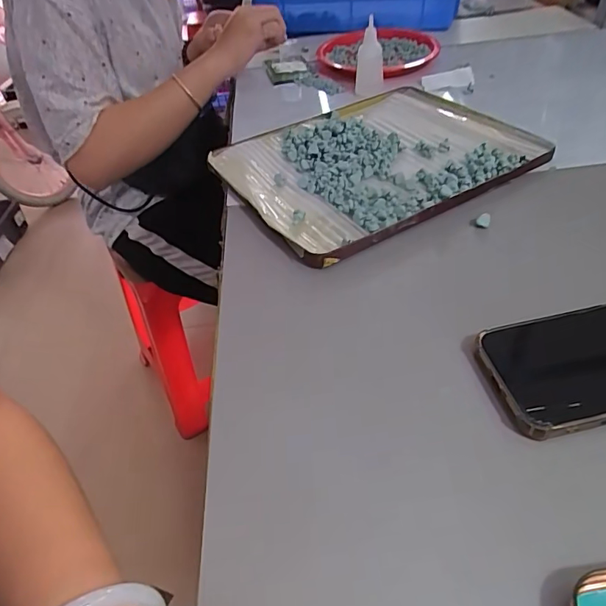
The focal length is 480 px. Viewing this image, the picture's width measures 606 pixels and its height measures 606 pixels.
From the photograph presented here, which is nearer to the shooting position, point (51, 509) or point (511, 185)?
point (51, 509)

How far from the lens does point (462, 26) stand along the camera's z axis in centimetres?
86.0

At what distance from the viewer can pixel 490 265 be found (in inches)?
16.66

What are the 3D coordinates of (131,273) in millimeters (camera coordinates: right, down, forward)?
(-331, -57, 916)

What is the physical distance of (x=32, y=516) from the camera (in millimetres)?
234

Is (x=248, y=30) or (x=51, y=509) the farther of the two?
(x=248, y=30)

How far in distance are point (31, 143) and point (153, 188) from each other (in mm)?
1639

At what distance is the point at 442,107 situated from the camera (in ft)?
1.945

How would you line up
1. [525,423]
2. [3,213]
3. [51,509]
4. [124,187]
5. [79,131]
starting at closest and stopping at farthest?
1. [51,509]
2. [525,423]
3. [79,131]
4. [124,187]
5. [3,213]

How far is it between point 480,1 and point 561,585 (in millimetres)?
988

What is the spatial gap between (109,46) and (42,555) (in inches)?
27.18

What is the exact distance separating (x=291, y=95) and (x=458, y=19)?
0.379 m

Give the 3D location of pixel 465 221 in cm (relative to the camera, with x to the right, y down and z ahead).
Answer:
(14.7, -7.4, 43.0)

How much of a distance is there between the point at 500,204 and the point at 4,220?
6.723 ft

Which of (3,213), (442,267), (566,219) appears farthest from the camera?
(3,213)

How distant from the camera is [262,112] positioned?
0.750 m

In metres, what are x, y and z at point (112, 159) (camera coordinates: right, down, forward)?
(-0.285, -0.213, 0.709)

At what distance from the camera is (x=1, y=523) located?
22.7 centimetres

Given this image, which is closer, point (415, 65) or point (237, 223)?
point (237, 223)

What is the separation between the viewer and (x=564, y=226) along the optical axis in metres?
0.456

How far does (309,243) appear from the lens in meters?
0.429

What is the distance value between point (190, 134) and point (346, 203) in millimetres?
475

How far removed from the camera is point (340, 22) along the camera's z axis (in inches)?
34.19
